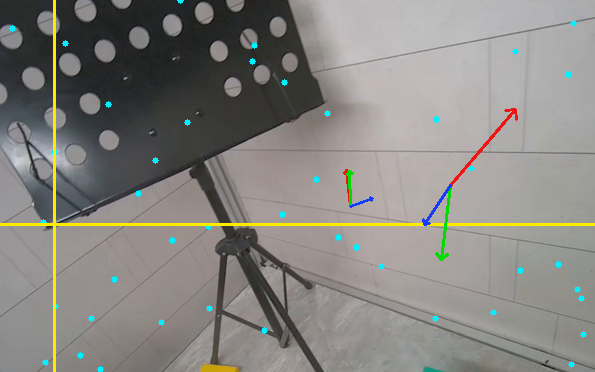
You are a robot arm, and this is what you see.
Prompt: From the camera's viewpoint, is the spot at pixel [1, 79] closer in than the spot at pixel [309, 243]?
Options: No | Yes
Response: Yes

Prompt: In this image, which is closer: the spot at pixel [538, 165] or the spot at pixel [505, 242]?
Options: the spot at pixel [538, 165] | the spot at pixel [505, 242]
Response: the spot at pixel [538, 165]

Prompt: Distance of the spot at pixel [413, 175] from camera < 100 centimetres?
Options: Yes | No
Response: Yes

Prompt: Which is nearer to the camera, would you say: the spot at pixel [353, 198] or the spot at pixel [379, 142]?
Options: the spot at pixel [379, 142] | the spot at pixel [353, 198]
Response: the spot at pixel [379, 142]

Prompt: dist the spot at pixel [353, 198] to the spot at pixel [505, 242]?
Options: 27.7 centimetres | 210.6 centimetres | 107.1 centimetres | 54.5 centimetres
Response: 27.7 centimetres

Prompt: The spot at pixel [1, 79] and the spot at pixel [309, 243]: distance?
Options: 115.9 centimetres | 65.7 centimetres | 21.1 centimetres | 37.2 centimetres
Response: 65.7 centimetres

